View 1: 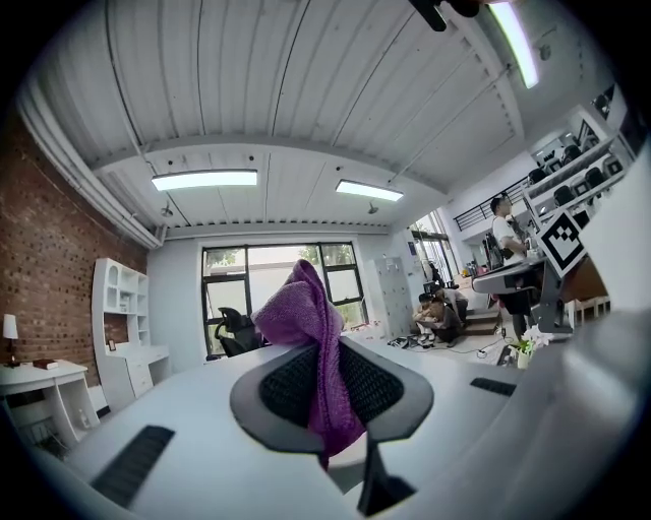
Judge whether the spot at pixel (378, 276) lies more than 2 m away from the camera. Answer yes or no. Yes.
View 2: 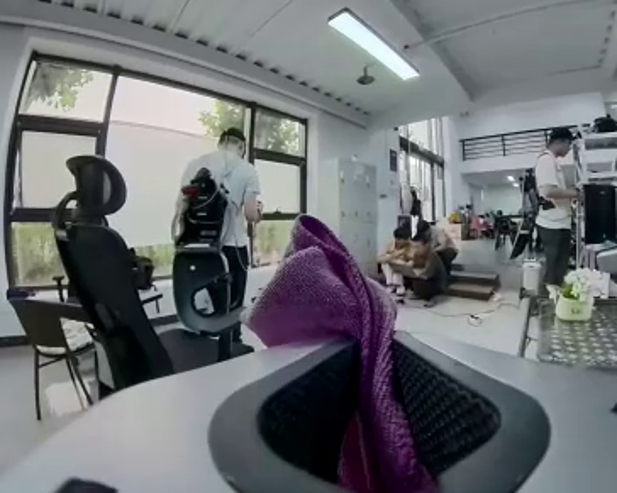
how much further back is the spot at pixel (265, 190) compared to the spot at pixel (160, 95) 1.01 m.
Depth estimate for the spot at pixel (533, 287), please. 2.33 m.
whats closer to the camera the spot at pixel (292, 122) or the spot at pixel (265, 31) The spot at pixel (265, 31).
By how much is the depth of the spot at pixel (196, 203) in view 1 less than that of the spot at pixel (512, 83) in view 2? 0.34 m.
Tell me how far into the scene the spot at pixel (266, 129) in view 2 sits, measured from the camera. 3.32 m.
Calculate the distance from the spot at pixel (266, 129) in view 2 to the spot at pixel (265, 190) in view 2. 0.84 m.
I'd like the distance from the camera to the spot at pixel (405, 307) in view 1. 3.20 m.
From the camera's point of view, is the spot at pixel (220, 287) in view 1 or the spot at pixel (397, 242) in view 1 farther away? The spot at pixel (397, 242) in view 1.
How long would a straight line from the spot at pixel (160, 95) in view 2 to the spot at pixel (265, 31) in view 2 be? 1.34 m.
